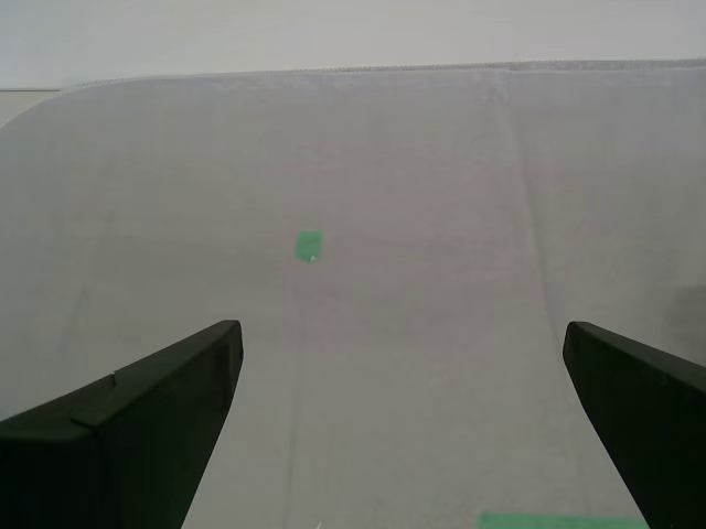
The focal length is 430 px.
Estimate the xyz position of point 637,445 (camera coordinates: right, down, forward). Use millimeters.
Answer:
(53, 34, 82)

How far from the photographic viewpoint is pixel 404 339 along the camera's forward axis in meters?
0.292

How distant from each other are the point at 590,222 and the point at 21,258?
1.468 feet

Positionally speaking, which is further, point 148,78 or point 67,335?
point 148,78

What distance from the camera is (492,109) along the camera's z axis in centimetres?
39.1

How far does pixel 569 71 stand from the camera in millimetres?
410

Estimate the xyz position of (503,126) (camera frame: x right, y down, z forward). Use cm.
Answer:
(12.5, -12.5, 38.0)

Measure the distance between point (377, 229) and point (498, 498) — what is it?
0.644ft

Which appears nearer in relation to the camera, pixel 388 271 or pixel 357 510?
pixel 357 510

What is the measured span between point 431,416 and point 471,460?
0.110ft

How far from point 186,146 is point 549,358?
0.345 metres

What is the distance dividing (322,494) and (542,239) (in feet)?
0.761

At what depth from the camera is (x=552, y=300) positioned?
0.301 metres

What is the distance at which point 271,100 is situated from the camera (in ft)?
1.352

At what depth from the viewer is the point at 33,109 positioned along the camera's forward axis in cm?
43.0

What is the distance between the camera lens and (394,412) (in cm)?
27.0

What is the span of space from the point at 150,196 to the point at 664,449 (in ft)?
1.250

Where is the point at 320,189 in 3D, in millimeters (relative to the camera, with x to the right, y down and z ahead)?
(-34, -65, 357)

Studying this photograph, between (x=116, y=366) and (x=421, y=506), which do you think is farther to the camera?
(x=116, y=366)

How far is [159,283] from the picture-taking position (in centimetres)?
32.3

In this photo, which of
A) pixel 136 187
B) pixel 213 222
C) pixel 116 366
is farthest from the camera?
pixel 136 187

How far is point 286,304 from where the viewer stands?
30.9 cm

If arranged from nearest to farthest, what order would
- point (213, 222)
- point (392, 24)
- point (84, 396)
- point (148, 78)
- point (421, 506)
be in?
point (84, 396) → point (421, 506) → point (213, 222) → point (392, 24) → point (148, 78)
